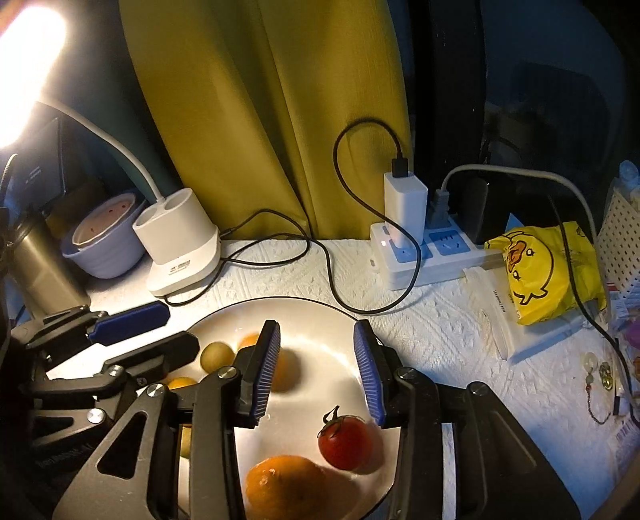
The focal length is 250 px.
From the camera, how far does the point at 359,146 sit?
195mm

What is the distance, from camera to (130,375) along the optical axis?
0.257 feet

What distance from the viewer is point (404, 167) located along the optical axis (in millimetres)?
195

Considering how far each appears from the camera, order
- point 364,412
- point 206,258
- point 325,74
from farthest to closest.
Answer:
point 206,258 → point 325,74 → point 364,412

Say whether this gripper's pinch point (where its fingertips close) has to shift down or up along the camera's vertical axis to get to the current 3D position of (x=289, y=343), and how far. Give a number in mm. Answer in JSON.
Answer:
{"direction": "down", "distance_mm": 25}

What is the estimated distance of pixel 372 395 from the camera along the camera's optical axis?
0.077 metres

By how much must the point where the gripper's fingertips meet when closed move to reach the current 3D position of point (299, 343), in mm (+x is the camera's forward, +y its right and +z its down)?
(47, -14, 24)

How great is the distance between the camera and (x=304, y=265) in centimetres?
25.7

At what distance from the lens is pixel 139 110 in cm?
18.7

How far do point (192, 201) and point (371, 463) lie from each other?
0.290 metres

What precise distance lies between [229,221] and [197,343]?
21.0cm

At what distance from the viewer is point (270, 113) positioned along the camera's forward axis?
0.189m

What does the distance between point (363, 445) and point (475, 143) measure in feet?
0.992

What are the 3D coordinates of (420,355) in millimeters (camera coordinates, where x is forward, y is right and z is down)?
(163, 77, 70)

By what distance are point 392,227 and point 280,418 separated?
0.601ft

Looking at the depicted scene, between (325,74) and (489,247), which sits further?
(489,247)

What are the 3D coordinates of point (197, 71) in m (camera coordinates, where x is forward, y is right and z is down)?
(0.143, -0.102, -0.162)

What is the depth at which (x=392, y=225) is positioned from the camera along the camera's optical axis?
0.201 meters

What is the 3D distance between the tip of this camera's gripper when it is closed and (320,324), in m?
0.047

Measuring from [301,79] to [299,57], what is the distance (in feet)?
0.066

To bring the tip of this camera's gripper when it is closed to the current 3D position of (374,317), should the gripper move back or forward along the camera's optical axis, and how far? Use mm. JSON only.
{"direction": "forward", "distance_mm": 68}

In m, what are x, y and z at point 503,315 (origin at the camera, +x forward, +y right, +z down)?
(0.152, 0.147, 0.042)

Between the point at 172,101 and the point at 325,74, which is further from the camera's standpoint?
the point at 172,101

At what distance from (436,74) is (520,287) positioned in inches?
8.49

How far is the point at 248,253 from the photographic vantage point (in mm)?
283

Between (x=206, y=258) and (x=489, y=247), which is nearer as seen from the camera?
(x=489, y=247)

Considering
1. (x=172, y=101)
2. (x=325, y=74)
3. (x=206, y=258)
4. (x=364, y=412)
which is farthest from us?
(x=206, y=258)
